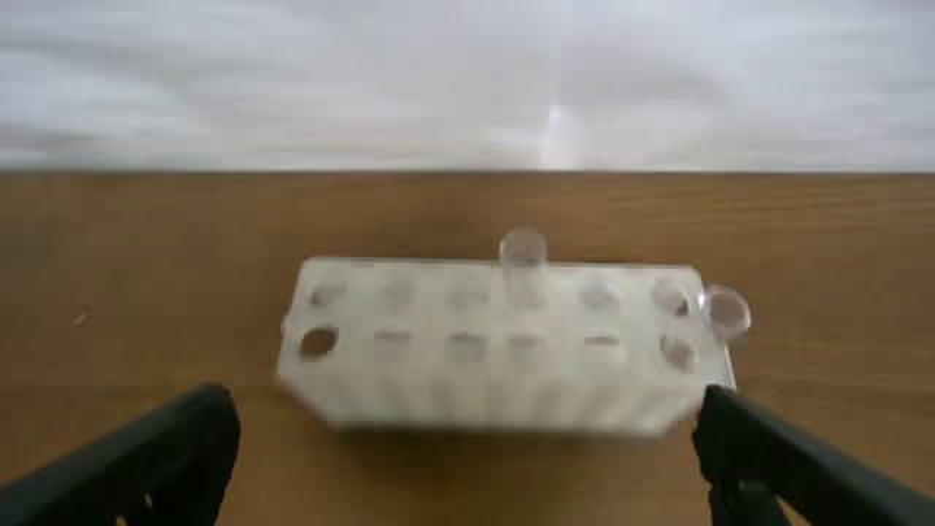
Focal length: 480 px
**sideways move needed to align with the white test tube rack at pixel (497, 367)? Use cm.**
0.7 centimeters right

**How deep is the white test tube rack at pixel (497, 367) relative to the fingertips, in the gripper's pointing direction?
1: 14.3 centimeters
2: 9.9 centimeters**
2

